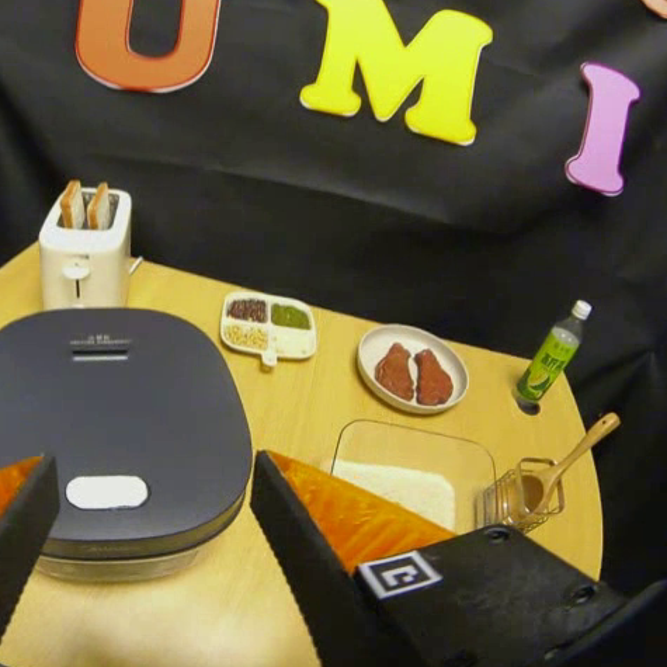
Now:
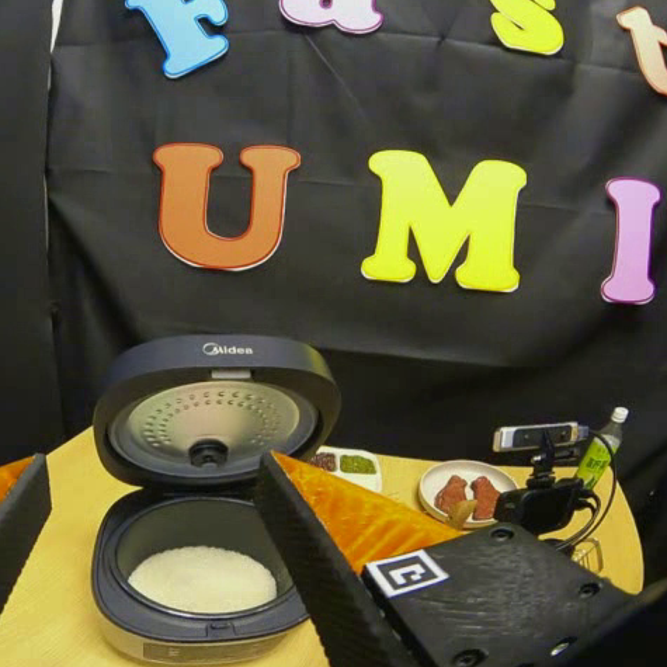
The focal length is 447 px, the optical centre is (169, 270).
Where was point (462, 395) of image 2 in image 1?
[406, 250]
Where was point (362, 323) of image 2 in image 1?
[299, 156]
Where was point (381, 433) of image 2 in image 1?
[317, 282]
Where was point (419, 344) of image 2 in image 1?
[359, 188]
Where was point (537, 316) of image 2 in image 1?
[493, 175]
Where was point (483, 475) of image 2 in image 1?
[428, 348]
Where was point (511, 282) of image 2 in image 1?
[467, 135]
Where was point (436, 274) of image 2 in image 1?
[383, 112]
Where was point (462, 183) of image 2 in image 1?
[419, 27]
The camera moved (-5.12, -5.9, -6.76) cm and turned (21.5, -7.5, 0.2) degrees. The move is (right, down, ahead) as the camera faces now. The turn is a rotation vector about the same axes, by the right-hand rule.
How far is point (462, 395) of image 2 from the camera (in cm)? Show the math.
Match in image 1: (406, 250)
Lens distortion: too large to triangulate
Depth ≈ 73.5 cm
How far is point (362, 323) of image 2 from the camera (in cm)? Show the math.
Match in image 1: (299, 156)
Lens distortion: too large to triangulate
Depth ≈ 82.9 cm
